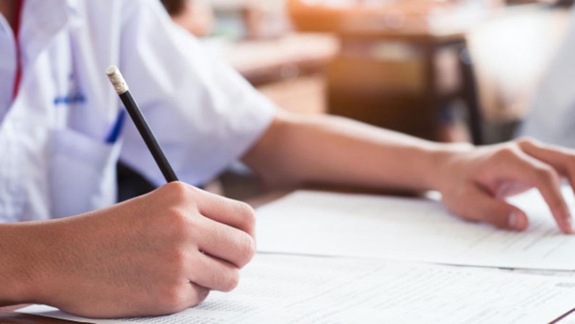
Which of the black pencil at column 140, row 123 and the shirt pocket at column 80, row 173 is the camera farther from? Answer: As for the black pencil at column 140, row 123 and the shirt pocket at column 80, row 173, the farther away is the shirt pocket.
Report the point-to-point distance between the black pencil at column 140, row 123 and the shirt pocket at column 80, row 173. Answer: The straight-line distance between the black pencil at column 140, row 123 and the shirt pocket at column 80, row 173 is 23.9 centimeters.
checking depth order, pixel column 55, row 251 or pixel column 292, row 136 nearer the camera? Answer: Of pixel column 55, row 251 and pixel column 292, row 136, nearest the camera position is pixel column 55, row 251.
